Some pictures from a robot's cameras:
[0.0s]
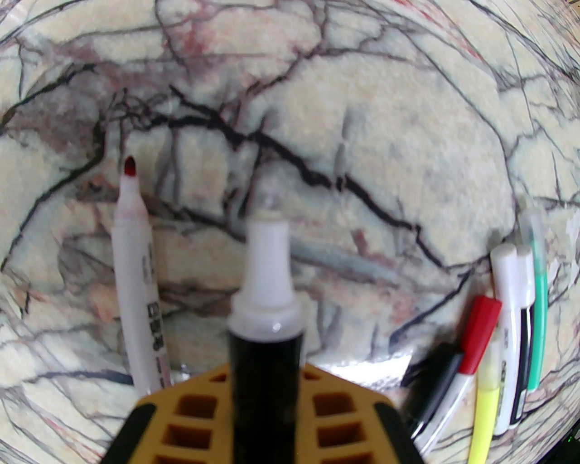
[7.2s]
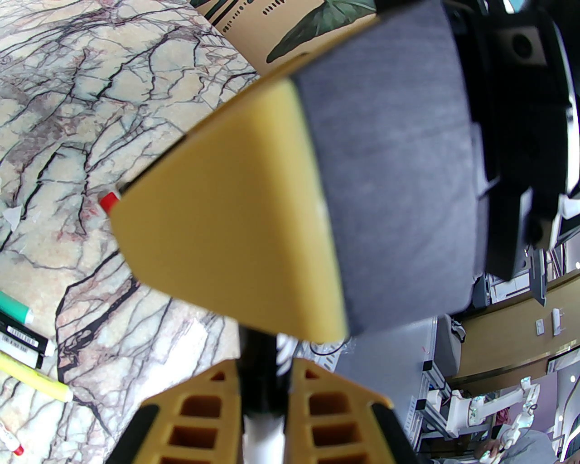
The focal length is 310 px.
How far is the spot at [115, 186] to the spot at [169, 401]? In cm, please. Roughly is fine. 27 cm
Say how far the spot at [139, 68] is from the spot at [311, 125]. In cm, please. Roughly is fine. 42 cm
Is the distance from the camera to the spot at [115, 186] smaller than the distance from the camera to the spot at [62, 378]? No
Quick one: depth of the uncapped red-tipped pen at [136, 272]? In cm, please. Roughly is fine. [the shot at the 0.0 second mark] 10 cm
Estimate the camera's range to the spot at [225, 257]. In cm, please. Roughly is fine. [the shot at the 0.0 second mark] 11 cm
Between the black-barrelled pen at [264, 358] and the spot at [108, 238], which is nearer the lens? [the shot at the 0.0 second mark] The black-barrelled pen at [264, 358]
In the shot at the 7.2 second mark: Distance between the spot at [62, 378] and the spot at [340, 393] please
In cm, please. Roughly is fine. 24 cm
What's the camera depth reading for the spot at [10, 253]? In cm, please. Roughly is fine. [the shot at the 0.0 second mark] 11 cm
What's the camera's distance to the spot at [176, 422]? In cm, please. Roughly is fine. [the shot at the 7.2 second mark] 5 cm
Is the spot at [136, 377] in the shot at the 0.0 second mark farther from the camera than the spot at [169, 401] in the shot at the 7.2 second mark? Yes
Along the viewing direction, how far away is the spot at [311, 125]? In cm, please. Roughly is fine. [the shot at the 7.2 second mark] 3 cm
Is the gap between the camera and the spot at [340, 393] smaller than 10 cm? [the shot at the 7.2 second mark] Yes
